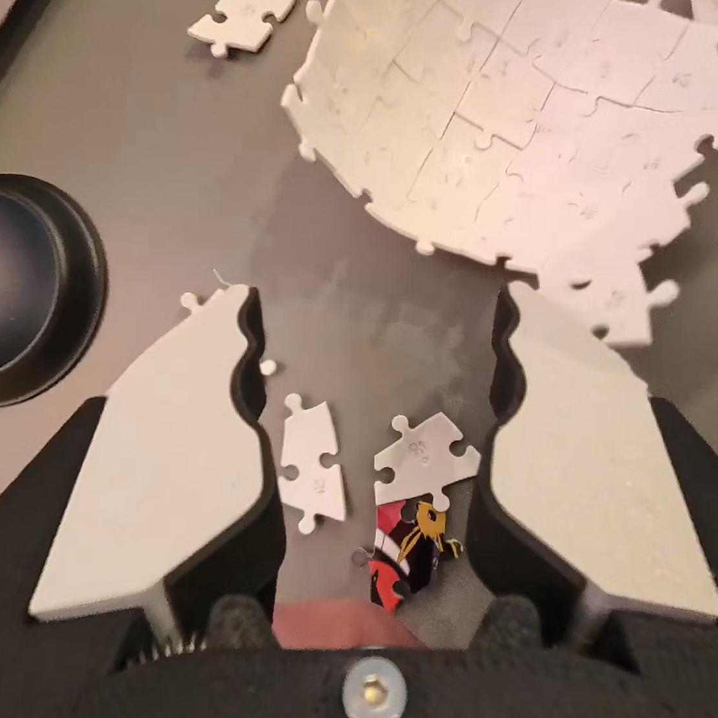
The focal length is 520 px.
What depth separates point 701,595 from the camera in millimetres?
61

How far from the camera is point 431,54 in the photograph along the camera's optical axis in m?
0.157

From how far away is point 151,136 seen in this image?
0.202 meters

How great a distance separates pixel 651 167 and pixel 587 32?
0.049m

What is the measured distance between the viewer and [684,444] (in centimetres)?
7.9

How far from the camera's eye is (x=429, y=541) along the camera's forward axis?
17.7 centimetres

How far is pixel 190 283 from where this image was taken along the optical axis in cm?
19.8

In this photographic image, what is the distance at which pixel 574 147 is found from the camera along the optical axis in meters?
0.159

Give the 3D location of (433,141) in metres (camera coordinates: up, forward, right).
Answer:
(0.071, 0.163, 0.024)

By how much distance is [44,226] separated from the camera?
194 mm

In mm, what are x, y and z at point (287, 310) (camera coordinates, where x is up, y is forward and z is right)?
(19, 192, -26)

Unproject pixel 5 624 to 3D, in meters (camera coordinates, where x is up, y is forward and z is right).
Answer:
(-0.029, 0.062, -0.039)

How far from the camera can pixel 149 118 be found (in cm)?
20.3
